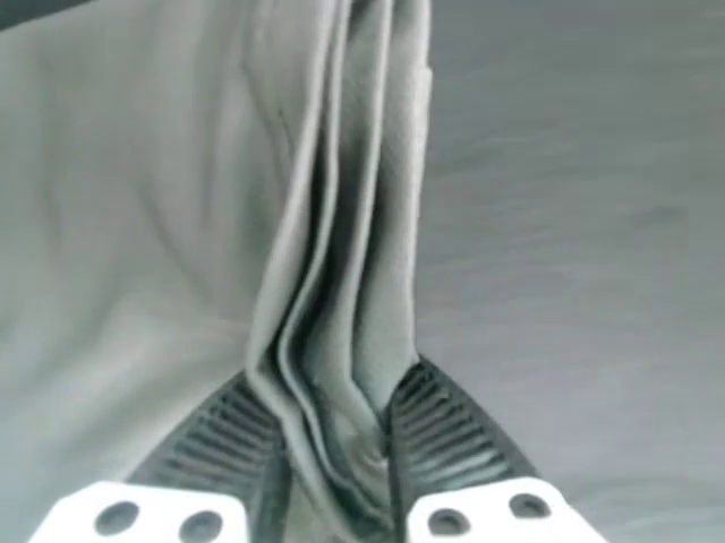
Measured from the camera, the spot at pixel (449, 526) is 75mm away.
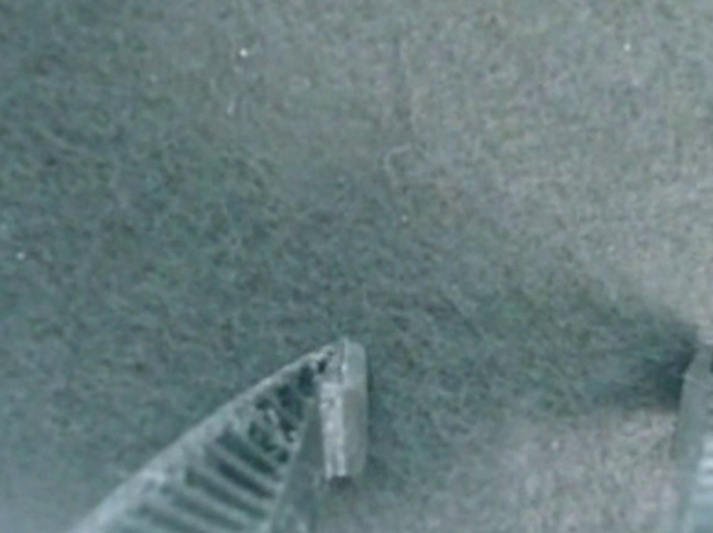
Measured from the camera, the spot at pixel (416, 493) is 147mm away.
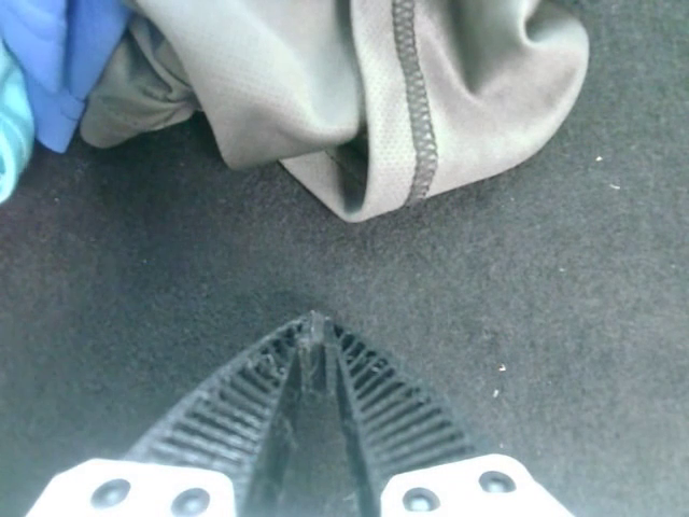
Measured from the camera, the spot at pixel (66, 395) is 162mm away.
